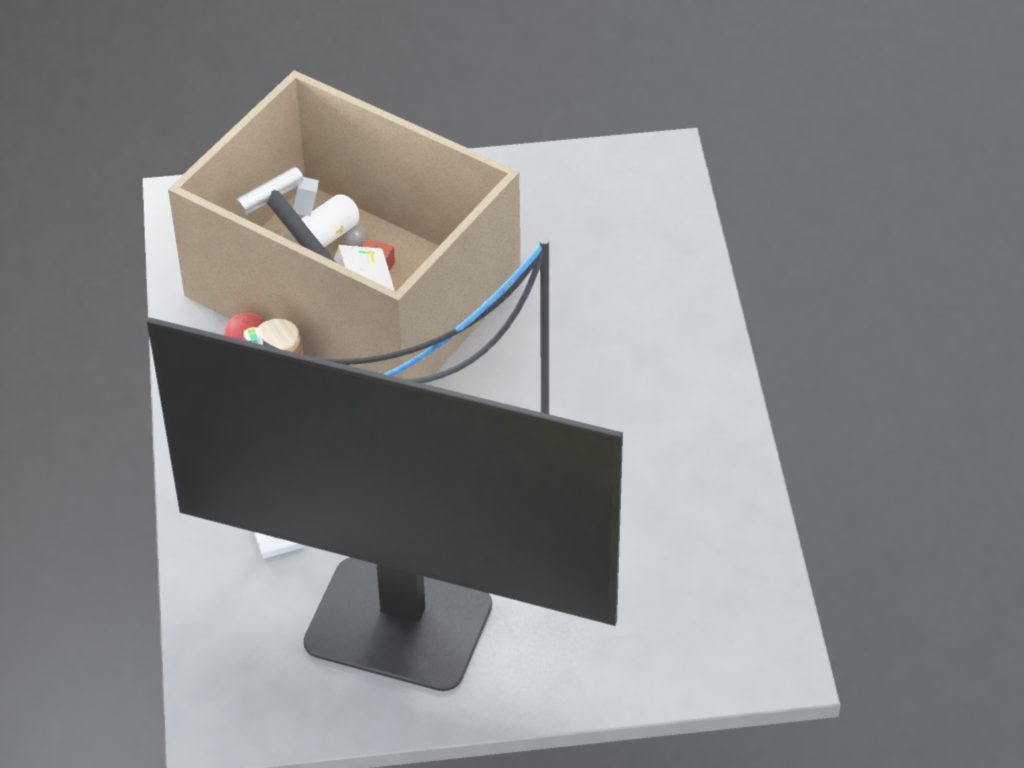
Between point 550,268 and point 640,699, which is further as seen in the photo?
point 550,268

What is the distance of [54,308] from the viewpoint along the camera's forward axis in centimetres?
492.8

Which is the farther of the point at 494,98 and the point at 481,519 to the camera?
the point at 494,98

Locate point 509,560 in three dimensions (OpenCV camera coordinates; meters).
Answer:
(-0.003, 0.221, 3.246)

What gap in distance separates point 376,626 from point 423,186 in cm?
73.3

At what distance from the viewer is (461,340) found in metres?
3.766

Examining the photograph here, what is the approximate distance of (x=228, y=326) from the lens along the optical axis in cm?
373.1

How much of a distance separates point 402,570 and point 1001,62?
8.196 ft

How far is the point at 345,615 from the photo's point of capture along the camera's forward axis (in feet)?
11.280

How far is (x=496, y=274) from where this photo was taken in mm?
3775

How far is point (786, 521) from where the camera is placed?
354.8cm

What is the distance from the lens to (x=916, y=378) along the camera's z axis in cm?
478.5

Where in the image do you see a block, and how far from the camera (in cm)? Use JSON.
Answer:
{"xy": [305, 196], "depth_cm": 377.8}

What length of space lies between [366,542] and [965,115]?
2.353 m

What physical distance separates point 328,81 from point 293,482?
220.6 cm

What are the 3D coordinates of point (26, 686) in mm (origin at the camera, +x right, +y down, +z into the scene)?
(-815, 508, 4351)

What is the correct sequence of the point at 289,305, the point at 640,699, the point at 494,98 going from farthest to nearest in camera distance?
the point at 494,98, the point at 289,305, the point at 640,699

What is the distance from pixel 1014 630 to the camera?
14.447 ft
